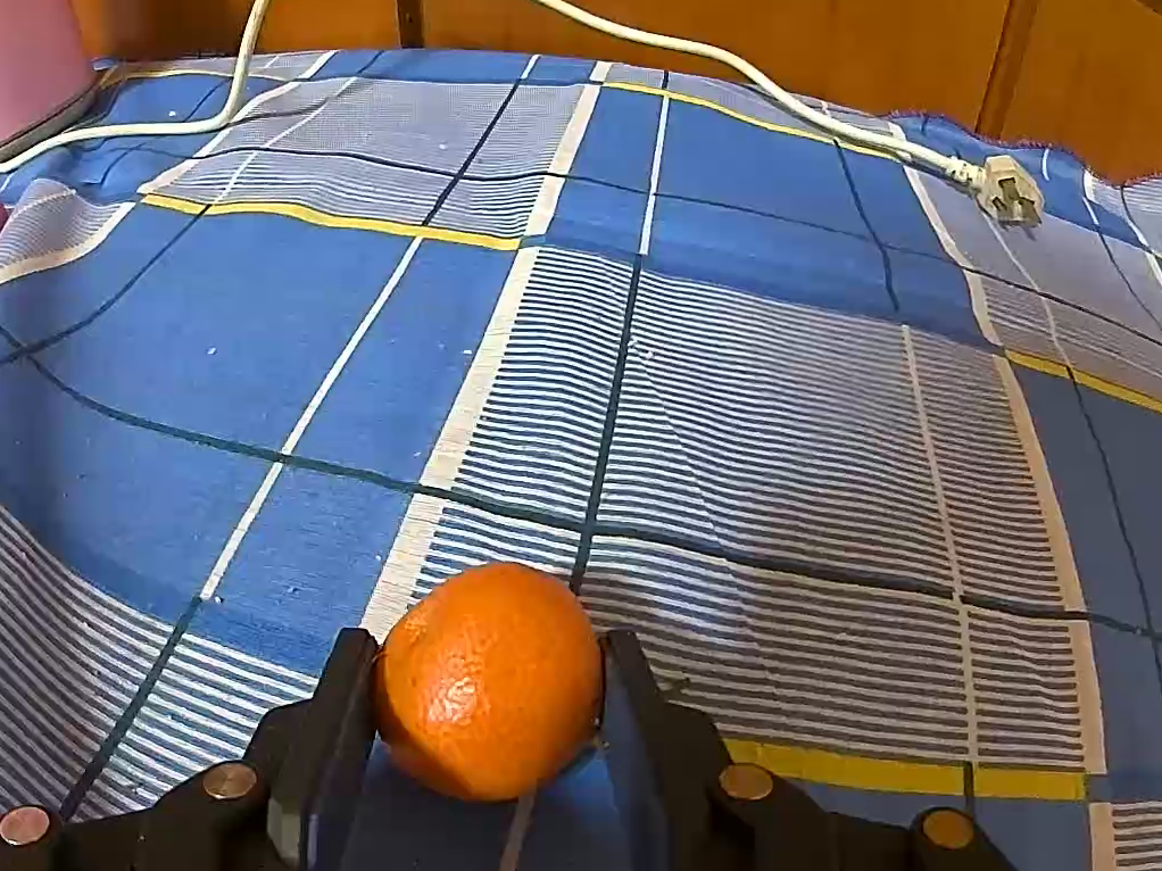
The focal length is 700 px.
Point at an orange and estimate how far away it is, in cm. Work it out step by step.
Pixel: (490, 671)
Endpoints: (390, 747), (588, 622)
Apparent span = √((588 − 390)² + (747 − 622)²) = 234 px
Actual span ≈ 3.7 cm
Depth = focal length × actual span ÷ apparent span = 700 × 3.7 ÷ 234 = 11.1 cm
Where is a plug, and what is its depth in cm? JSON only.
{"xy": [1009, 193], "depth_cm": 25.4}
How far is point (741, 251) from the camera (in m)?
0.23
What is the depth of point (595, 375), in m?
0.19
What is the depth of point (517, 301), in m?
0.21
